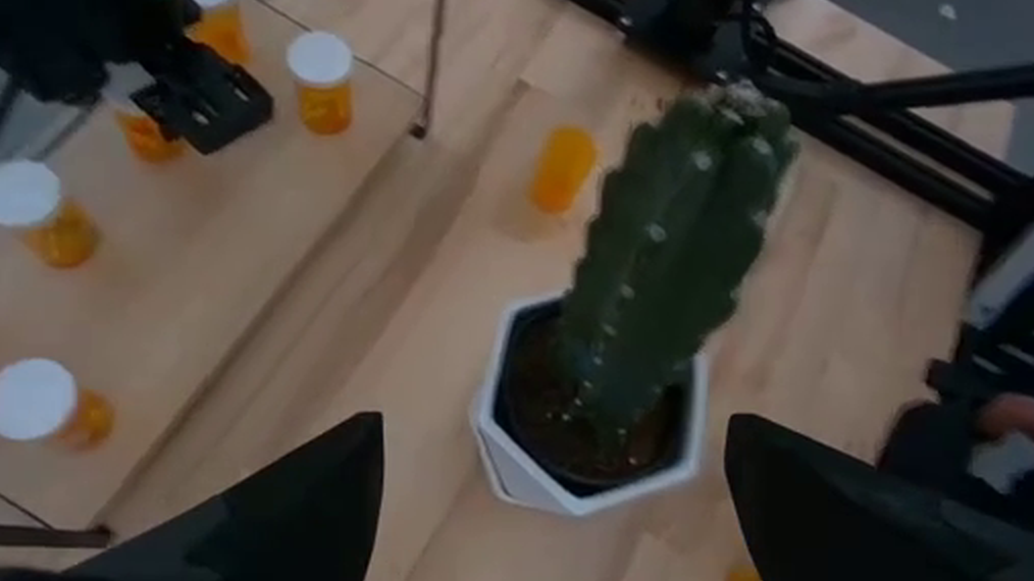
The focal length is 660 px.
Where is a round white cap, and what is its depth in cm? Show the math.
Location: (27, 398)
Edge pixels: (29, 359), (29, 439)
Span in the image = 439 − 359 = 80 px
Real span ≈ 4.4 cm
Depth = focal length × real span / span in the image = 660 × 4.4 / 80 = 36.3 cm
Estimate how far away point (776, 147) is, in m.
0.195
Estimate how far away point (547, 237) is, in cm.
57.1
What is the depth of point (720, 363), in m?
0.561
